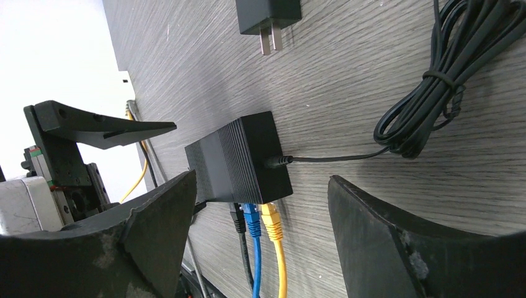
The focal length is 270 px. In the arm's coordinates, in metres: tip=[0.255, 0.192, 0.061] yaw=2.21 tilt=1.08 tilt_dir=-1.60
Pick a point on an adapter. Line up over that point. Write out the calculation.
Adapter: pixel (227, 155)
Going straight down, the gripper lands at: (318, 163)
Error right in the image ≈ -0.078 m
Error up in the image ≈ -0.012 m (measured parallel to the ground, though from here the point appears above the landing spot)
Image right, in the arm's axes = (cos(yaw), sin(yaw)) = (cos(2.21), sin(2.21)) = (-0.597, 0.803)
Image up, in the arm's axes = (-sin(yaw), cos(yaw)) = (-0.803, -0.597)
Move = error right * image right + error up * image up = -0.078 * (-0.597, 0.803) + (-0.012) * (-0.803, -0.597) = (0.056, -0.055) m
New position = tip + move = (0.255, 0.192) + (0.056, -0.055) = (0.311, 0.137) m
Length of the move = sqrt(0.056^2 + (-0.055)^2) = 0.078 m
Lined up before the move (within 0.02 m)? 0.078 >= 0.02, so no
